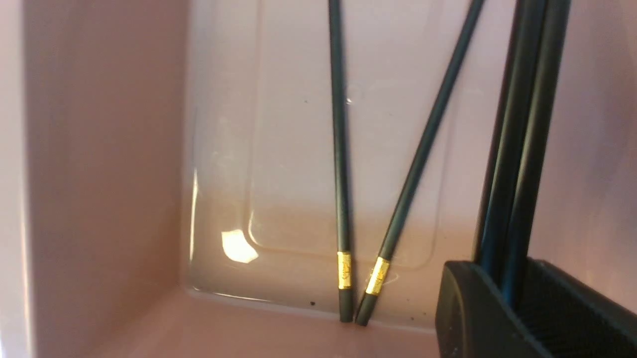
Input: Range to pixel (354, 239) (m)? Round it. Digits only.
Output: 0.24
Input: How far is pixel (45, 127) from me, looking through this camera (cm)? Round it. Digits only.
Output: 15
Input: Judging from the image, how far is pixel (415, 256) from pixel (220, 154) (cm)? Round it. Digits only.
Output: 11
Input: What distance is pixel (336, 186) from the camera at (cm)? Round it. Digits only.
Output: 23
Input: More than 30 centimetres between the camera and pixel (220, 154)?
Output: no
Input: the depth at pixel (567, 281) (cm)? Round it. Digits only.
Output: 10
